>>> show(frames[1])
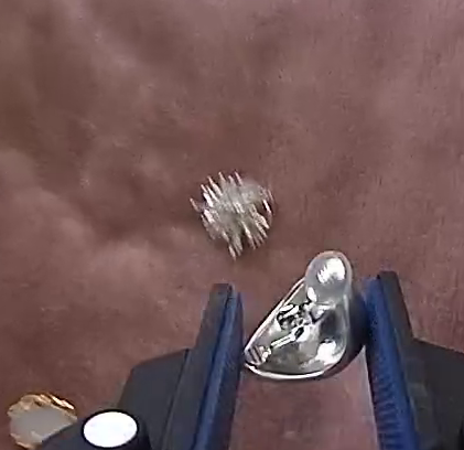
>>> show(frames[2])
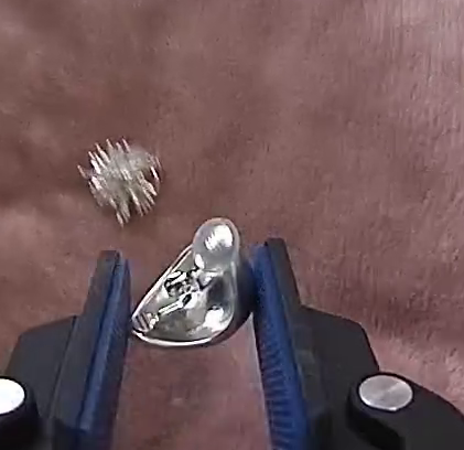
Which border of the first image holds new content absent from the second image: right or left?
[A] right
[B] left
B
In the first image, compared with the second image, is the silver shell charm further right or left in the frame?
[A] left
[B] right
B
